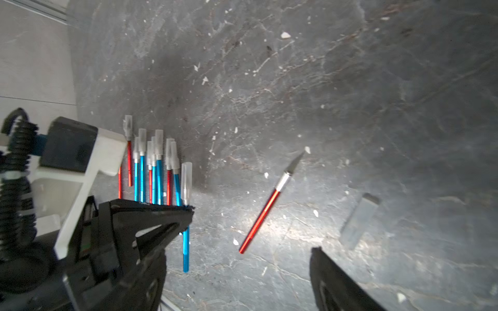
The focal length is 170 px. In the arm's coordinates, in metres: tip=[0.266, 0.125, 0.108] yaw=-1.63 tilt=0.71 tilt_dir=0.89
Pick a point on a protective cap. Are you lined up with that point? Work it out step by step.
Protective cap: at (185, 165)
Where the gripper would land if lowered straight down: (297, 203)
Offset right in the image ≈ -0.169 m
Offset up in the image ≈ 0.023 m
Image right, in the arm's axes = (cos(yaw), sin(yaw)) = (cos(-1.63), sin(-1.63)) = (-0.059, -0.998)
Image up, in the arm's axes = (-sin(yaw), cos(yaw)) = (0.998, -0.059)
Move = offset right × image right + offset up × image up = -0.169 × (-0.059, -0.998) + 0.023 × (0.998, -0.059) = (0.033, 0.167) m
Target = tip + move = (0.266, 0.125) + (0.033, 0.167) = (0.299, 0.292) m
Distance to move = √(0.033² + 0.167²) = 0.170 m
Lined up (within 0.02 m)? 0.170 ≥ 0.02, so no
